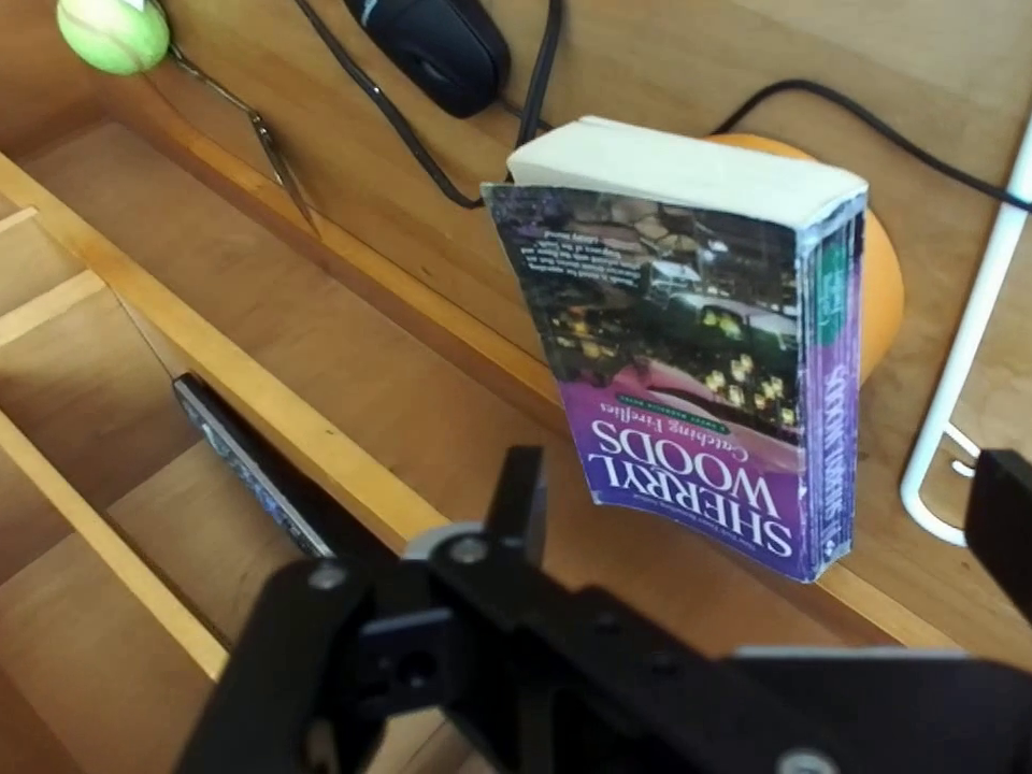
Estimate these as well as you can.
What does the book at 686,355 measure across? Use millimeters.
Maybe 113 mm.
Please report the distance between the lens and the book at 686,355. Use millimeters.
It's roughly 256 mm from the lens.
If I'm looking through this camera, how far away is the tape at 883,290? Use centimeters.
Approximately 27.6 cm.
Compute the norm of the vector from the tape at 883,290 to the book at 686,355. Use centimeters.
The distance is about 7.8 cm.
